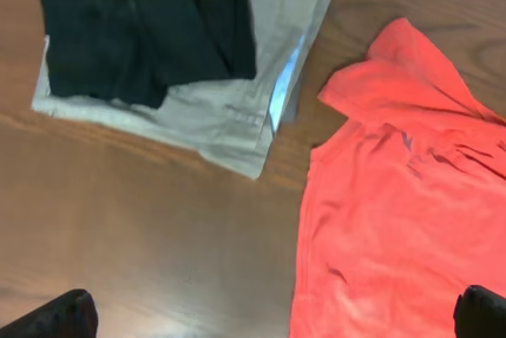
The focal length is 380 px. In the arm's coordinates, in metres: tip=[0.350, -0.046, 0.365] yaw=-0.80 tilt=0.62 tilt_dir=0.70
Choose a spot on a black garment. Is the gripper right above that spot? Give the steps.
Black garment: pixel (146, 37)
Spot straight below the gripper: (259, 248)
Offset right in the picture ≈ -0.121 m
Offset up in the picture ≈ 0.215 m
Picture right, in the arm's axes = (cos(yaw), sin(yaw)) = (cos(-0.80), sin(-0.80)) = (0.697, -0.717)
Picture up, in the arm's axes = (-sin(yaw), cos(yaw)) = (0.717, 0.697)
Move = offset right × picture right + offset up × picture up = -0.121 × (0.697, -0.717) + 0.215 × (0.717, 0.697) = (0.070, 0.237) m
Target = tip + move = (0.350, -0.046) + (0.070, 0.237) = (0.420, 0.191) m
Distance to move = √(0.070² + 0.237²) = 0.247 m
Lined up (within 0.02 m)? 0.247 ≥ 0.02, so no
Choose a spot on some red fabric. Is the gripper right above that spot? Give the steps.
Red fabric: pixel (447, 206)
Spot straight below the gripper: (259, 248)
Offset right in the picture ≈ 0.238 m
Offset up in the picture ≈ 0.055 m
Picture right, in the arm's axes = (cos(yaw), sin(yaw)) = (cos(-0.80), sin(-0.80)) = (0.697, -0.717)
Picture up, in the arm's axes = (-sin(yaw), cos(yaw)) = (0.717, 0.697)
Move = offset right × picture right + offset up × picture up = 0.238 × (0.697, -0.717) + 0.055 × (0.717, 0.697) = (0.205, -0.132) m
Target = tip + move = (0.350, -0.046) + (0.205, -0.132) = (0.555, -0.178) m
Distance to move = √(0.205² + (-0.132)²) = 0.244 m
Lined up (within 0.02 m)? 0.244 ≥ 0.02, so no
